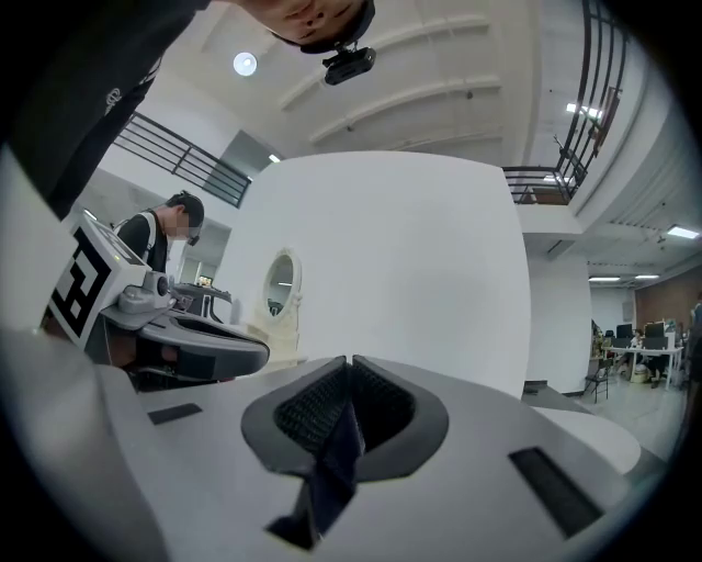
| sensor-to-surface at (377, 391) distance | 8.3 centimetres |
